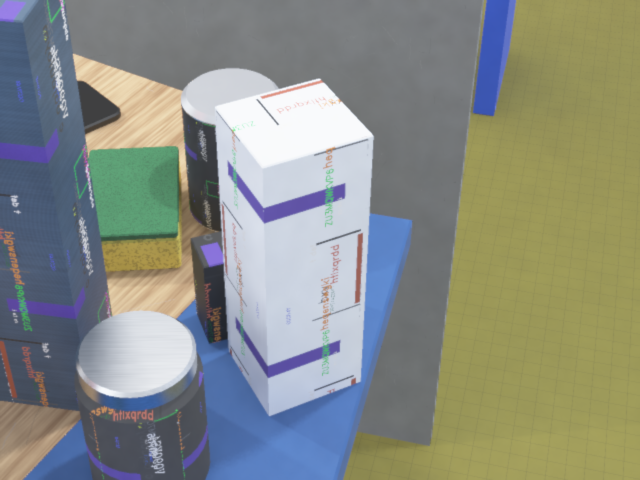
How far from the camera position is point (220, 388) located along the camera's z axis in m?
0.757

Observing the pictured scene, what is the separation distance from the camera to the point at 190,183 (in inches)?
34.05

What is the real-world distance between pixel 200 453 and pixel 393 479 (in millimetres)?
884

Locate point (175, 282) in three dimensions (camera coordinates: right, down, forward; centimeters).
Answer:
(-10.7, 3.2, 83.6)

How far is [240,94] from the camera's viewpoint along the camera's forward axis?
0.829m

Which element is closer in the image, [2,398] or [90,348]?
[90,348]

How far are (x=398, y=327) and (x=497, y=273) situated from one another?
1.476 feet

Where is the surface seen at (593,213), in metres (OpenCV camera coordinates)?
(0.475, -0.046, 1.954)

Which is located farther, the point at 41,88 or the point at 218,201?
the point at 218,201

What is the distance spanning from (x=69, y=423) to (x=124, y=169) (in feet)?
0.750

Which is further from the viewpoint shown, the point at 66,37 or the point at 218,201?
the point at 218,201

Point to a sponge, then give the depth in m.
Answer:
(138, 206), 0.845 m

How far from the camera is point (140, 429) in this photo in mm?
625

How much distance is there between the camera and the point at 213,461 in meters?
0.711

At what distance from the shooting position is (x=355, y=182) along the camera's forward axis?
64.6 cm

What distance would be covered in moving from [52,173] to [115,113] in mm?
384

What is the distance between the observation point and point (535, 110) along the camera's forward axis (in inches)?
86.39

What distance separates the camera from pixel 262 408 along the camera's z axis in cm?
74.5
